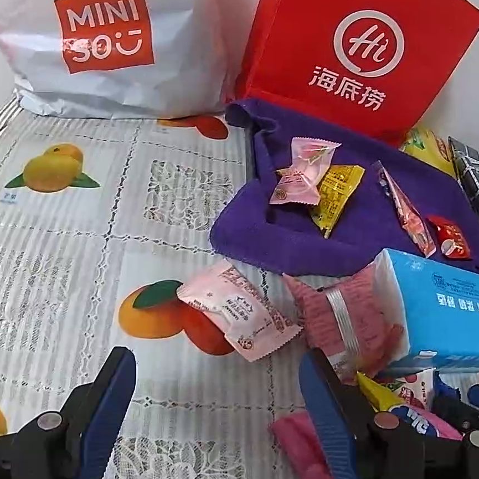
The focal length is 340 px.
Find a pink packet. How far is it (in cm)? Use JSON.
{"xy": [240, 315], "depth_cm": 21.9}
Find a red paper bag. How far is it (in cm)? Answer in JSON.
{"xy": [356, 32], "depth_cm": 28.1}
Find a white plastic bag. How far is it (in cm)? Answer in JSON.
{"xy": [101, 5], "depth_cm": 22.5}
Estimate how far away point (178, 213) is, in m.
0.283
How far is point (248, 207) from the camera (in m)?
0.256
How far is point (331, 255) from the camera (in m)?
0.256
